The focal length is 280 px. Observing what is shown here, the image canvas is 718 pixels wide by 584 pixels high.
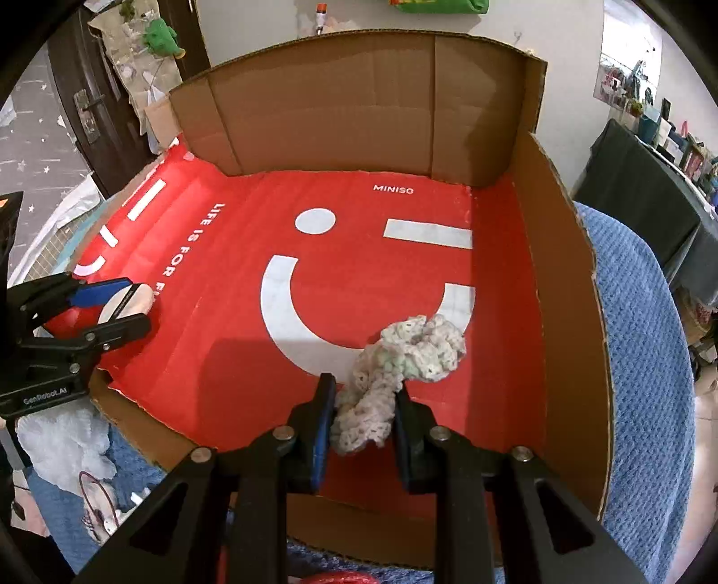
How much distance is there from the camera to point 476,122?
163 mm

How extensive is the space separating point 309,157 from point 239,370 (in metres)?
0.21

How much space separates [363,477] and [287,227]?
179 millimetres

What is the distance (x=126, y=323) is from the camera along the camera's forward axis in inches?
5.13

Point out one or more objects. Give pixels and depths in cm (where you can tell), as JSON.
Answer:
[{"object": "cream knitted scrunchie", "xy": [404, 360], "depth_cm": 10.7}, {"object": "blue blanket", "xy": [646, 360]}]

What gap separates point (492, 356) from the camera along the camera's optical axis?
0.13m

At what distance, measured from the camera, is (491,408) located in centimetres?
11.2

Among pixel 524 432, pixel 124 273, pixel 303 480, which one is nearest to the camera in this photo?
pixel 303 480

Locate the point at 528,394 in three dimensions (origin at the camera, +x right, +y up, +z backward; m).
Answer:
(0.075, -0.036, -0.101)

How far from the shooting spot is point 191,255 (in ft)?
0.66

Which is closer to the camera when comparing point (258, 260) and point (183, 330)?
point (183, 330)

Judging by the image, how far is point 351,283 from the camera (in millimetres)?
170

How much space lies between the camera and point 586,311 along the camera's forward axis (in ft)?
0.24

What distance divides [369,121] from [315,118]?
0.162ft

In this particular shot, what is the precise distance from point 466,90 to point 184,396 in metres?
0.28

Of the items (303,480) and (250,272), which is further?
(250,272)

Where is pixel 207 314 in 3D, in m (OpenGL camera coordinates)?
(-0.102, -0.002, -0.164)

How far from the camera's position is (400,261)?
17.7 centimetres
